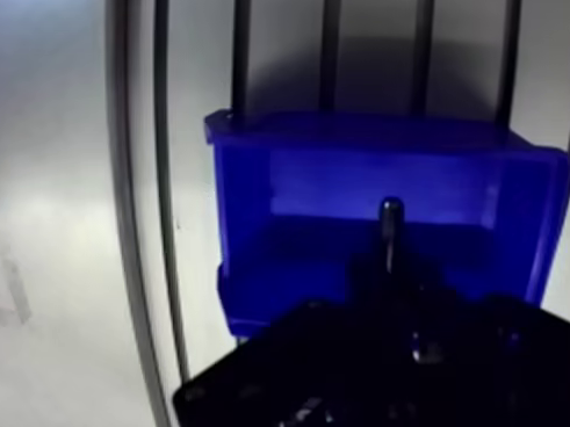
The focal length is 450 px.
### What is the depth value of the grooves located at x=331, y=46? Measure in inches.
Estimated at 9.2 in.

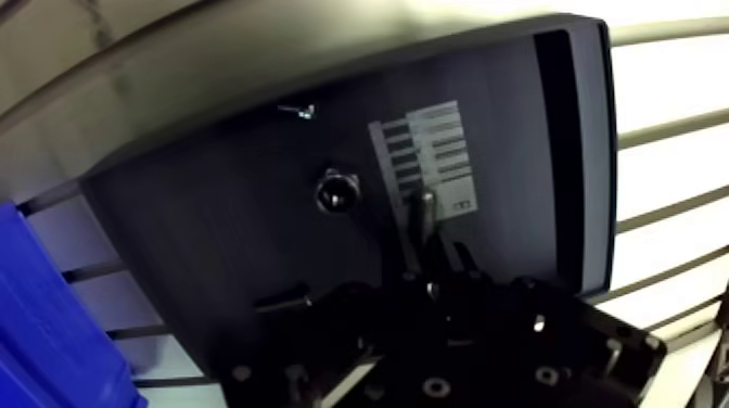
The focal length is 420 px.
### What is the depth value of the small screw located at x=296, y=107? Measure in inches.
Estimated at 5.9 in.

